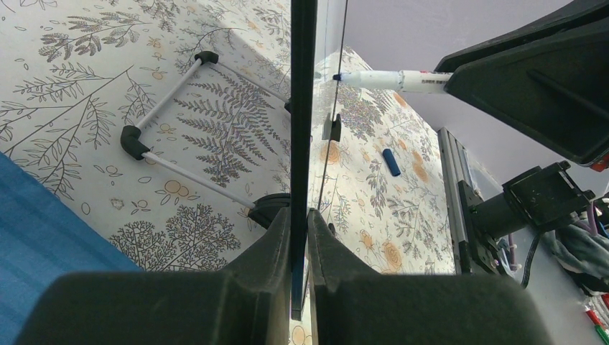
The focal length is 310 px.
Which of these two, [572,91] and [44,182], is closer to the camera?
[572,91]

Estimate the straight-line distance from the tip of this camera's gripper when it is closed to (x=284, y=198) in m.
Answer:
0.099

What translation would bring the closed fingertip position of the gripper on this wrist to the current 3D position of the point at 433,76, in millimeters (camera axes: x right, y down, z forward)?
(64, -67, 0)

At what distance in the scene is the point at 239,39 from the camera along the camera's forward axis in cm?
38.3

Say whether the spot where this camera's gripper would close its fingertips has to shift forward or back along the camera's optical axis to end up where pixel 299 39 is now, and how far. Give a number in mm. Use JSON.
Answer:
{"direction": "back", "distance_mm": 74}

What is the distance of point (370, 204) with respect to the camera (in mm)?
364

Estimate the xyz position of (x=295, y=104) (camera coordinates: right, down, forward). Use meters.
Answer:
(-0.003, -0.020, 0.088)

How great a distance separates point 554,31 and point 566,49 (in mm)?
26

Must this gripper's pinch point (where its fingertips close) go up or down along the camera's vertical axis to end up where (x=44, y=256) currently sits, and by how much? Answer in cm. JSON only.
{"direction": "down", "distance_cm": 1.8}

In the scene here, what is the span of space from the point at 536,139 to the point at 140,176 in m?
0.235

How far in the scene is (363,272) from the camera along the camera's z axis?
0.250ft

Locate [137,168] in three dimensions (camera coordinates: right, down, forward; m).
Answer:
(-0.113, -0.005, 0.205)

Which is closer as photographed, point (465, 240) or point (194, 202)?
point (194, 202)

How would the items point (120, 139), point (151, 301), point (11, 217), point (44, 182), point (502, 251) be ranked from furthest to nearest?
point (502, 251)
point (120, 139)
point (44, 182)
point (11, 217)
point (151, 301)

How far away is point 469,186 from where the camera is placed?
1.964ft

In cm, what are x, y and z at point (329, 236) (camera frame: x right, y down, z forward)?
(0.8, 2.0, 10.4)

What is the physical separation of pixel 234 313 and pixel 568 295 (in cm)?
86.2

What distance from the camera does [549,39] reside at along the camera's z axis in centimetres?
14.0

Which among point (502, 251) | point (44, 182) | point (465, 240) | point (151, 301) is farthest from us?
point (502, 251)

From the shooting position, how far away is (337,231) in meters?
0.301

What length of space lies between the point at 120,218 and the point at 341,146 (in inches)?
10.68

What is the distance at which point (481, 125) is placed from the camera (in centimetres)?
73.3

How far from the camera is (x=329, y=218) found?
0.304 metres

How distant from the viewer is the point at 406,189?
17.74 inches

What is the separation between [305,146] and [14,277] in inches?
5.40

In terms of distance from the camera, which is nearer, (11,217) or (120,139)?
(11,217)

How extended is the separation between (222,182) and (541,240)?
0.806 metres
